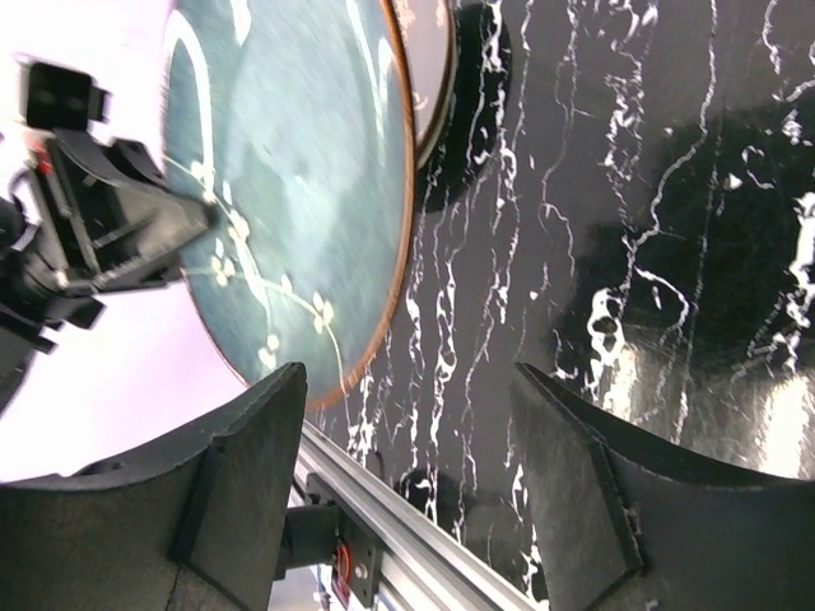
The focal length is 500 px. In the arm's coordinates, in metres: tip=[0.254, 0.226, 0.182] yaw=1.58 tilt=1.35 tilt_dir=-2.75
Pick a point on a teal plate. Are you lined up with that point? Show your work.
Teal plate: pixel (289, 113)
Spot straight below the gripper: (719, 397)
Offset right in the picture ~ -0.050 m
Offset up in the picture ~ 0.114 m
Picture right, in the arm's axes = (cos(yaw), sin(yaw)) = (cos(1.58), sin(1.58)) = (-0.009, 1.000)
Picture up, in the arm's axes = (-sin(yaw), cos(yaw)) = (-1.000, -0.009)
Move = offset right * picture right + offset up * picture up = -0.050 * (-0.009, 1.000) + 0.114 * (-1.000, -0.009) = (-0.114, -0.051) m
Goal = tip + move = (0.254, 0.226) + (-0.114, -0.051) = (0.140, 0.175) m
Length of the move = sqrt((-0.114)**2 + (-0.051)**2) = 0.125 m
Lined up (within 0.02 m)? 0.125 >= 0.02, so no
